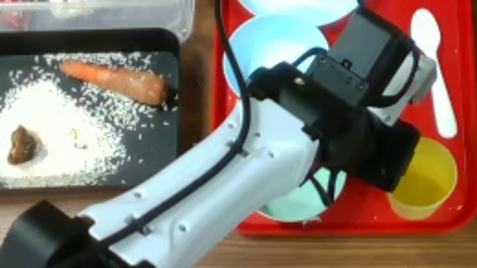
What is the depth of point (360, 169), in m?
0.766
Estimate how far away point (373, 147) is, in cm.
73.1
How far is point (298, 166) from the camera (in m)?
0.572
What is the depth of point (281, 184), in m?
0.573
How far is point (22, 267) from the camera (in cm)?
44.6
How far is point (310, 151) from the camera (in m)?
0.572
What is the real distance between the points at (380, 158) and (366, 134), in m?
0.056
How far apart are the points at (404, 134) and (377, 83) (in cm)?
9.5
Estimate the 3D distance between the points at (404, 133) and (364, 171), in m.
0.051
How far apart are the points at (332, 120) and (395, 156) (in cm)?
17.8
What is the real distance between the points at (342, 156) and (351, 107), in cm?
4.9
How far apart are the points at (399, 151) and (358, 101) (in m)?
0.119
